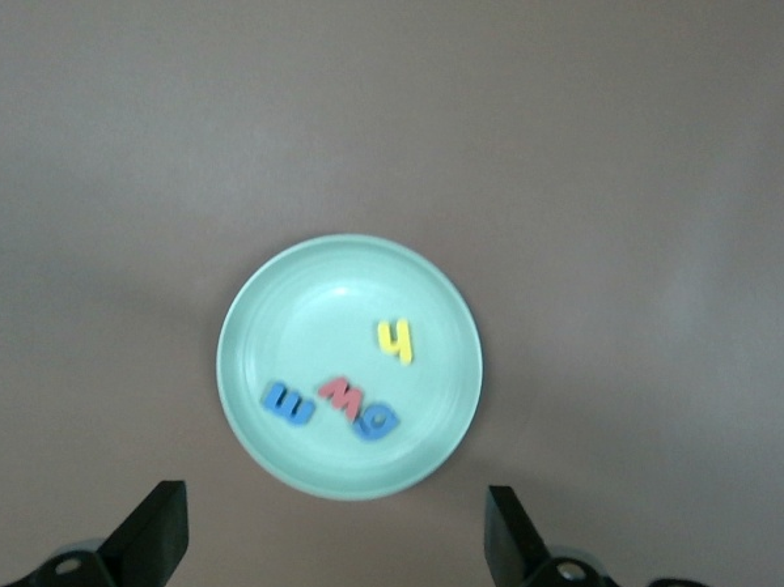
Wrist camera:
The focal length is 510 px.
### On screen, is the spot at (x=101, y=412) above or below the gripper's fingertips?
above

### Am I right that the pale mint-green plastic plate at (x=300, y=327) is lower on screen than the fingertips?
no

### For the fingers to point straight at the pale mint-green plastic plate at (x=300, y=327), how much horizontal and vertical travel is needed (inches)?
left by 1.8 and up by 1.4

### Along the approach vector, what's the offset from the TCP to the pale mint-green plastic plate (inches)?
9.5

